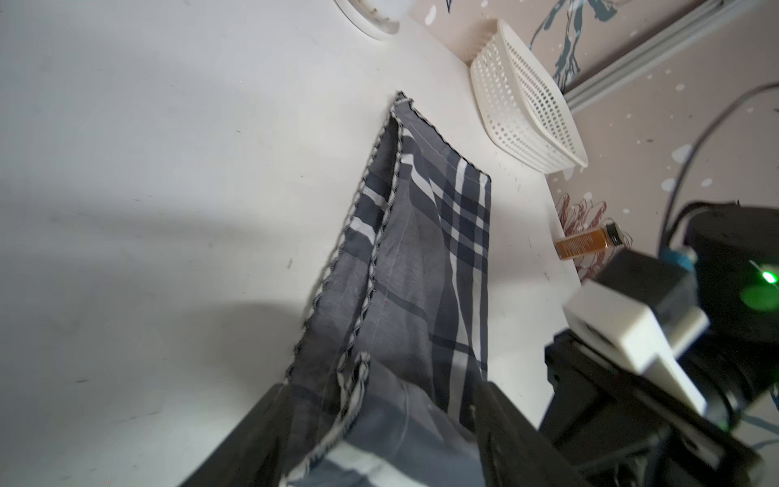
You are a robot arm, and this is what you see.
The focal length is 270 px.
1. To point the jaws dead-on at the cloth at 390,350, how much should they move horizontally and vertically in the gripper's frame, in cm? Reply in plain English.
Aligning the claw with the cloth at 390,350 in the end effector's frame takes 0.4 cm to the right and 9.1 cm down.
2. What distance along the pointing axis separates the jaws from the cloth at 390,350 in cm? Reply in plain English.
The approach-axis offset between the TCP and the cloth at 390,350 is 10.0 cm.
